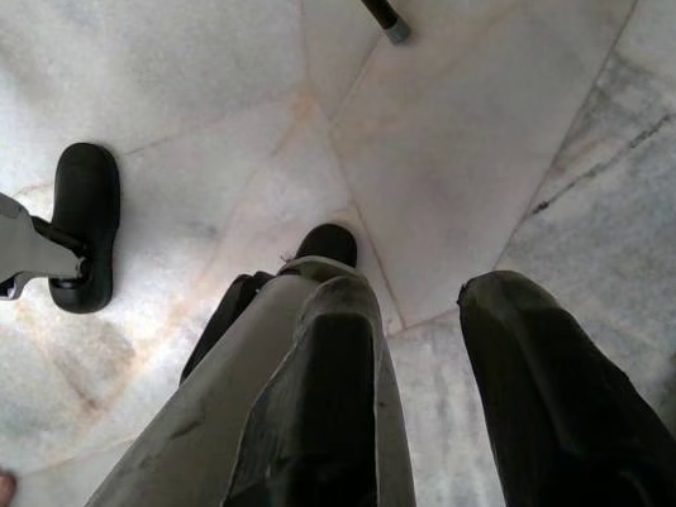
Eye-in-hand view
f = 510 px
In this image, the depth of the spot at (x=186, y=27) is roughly 22.4 inches.
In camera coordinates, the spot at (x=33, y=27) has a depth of 22.3 inches.
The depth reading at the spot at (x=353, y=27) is 22.6 inches.
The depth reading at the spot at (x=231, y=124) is 23.1 inches.
